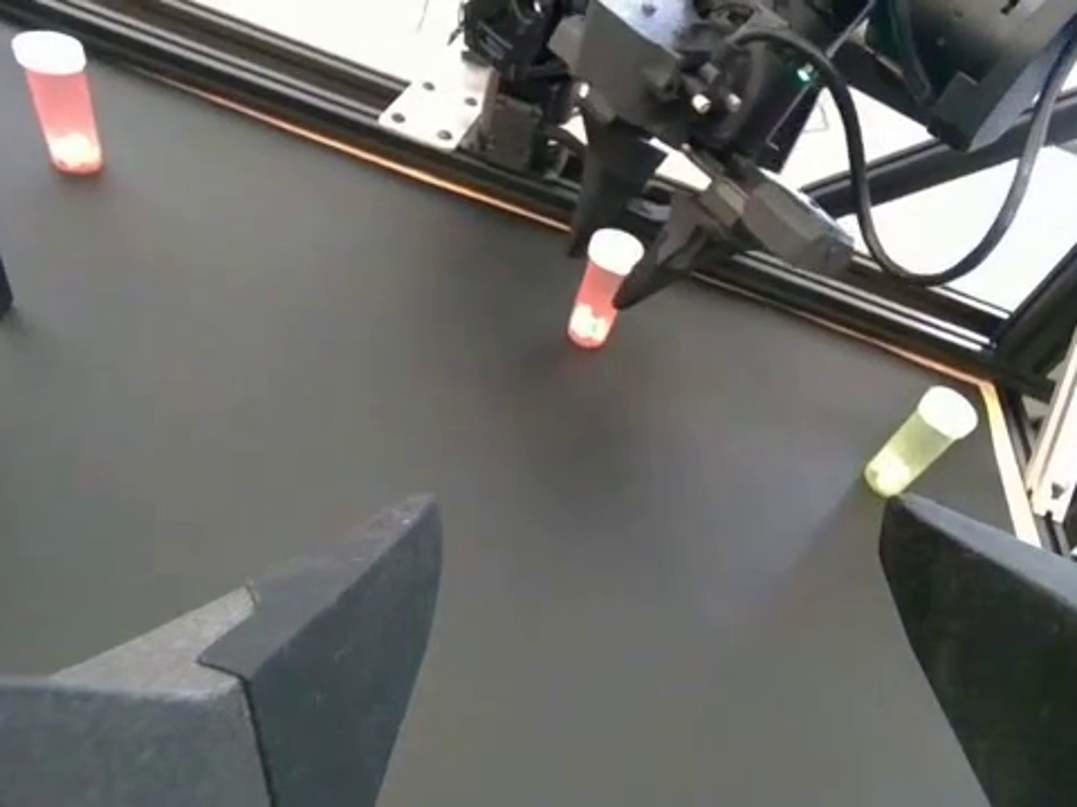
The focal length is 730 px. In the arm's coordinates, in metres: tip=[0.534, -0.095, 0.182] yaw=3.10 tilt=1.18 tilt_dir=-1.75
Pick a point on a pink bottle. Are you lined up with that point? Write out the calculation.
Pink bottle: pixel (586, 314)
Spot straight below the gripper: below the image
Offset right in the image ≈ 0.030 m
Offset up in the image ≈ 0.243 m
Image right, in the arm's axes = (cos(yaw), sin(yaw)) = (cos(3.10), sin(3.10)) = (-0.999, 0.042)
Image up, in the arm's axes = (-sin(yaw), cos(yaw)) = (-0.042, -0.999)
Move = offset right × image right + offset up × image up = 0.030 × (-0.999, 0.042) + 0.243 × (-0.042, -0.999) = (-0.040, -0.241) m
Goal = tip + move = (0.534, -0.095) + (-0.040, -0.241) = (0.494, -0.336) m
Distance to move = √((-0.040)² + (-0.241)²) = 0.244 m
Lined up (within 0.02 m)? 0.244 ≥ 0.02, so no
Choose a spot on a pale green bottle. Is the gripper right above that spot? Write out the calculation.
Pale green bottle: pixel (918, 440)
Spot straight below the gripper: below the image
Offset right in the image ≈ 0.197 m
Offset up in the image ≈ 0.183 m
Image right, in the arm's axes = (cos(yaw), sin(yaw)) = (cos(3.10), sin(3.10)) = (-0.999, 0.042)
Image up, in the arm's axes = (-sin(yaw), cos(yaw)) = (-0.042, -0.999)
Move = offset right × image right + offset up × image up = 0.197 × (-0.999, 0.042) + 0.183 × (-0.042, -0.999) = (-0.204, -0.175) m
Goal = tip + move = (0.534, -0.095) + (-0.204, -0.175) = (0.330, -0.270) m
Distance to move = √((-0.204)² + (-0.175)²) = 0.269 m
Lined up (within 0.02 m)? 0.269 ≥ 0.02, so no
